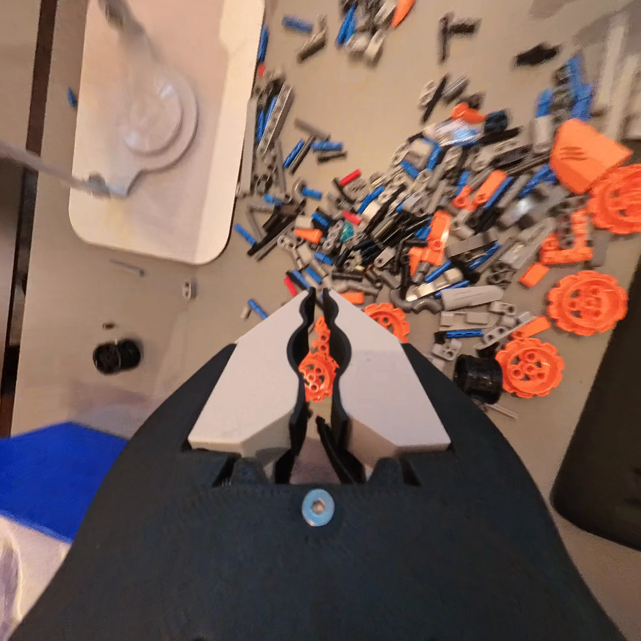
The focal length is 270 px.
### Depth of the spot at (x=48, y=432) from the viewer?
9.9 inches.

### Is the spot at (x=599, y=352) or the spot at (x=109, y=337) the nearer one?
The spot at (x=599, y=352).

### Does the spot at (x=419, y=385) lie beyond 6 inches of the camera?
No.

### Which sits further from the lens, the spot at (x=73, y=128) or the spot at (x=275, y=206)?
The spot at (x=73, y=128).

